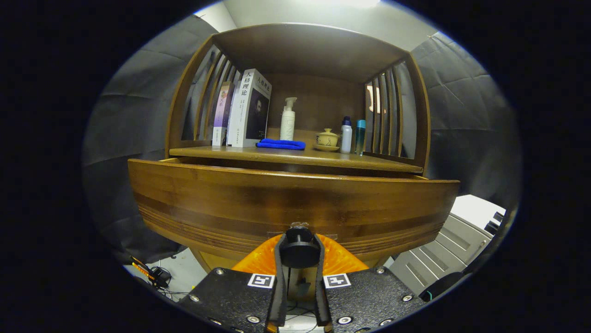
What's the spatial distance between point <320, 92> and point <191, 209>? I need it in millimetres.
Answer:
about 610 millimetres
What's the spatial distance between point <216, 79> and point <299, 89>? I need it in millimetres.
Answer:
about 333 millimetres
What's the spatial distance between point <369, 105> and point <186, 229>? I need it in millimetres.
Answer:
about 687 millimetres
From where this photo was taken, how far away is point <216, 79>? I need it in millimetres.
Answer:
about 307 millimetres
